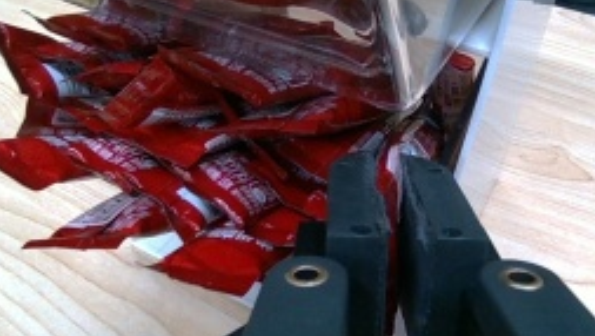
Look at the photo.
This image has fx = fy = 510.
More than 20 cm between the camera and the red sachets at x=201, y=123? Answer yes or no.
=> no
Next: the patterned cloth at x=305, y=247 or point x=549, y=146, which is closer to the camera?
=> not in this picture
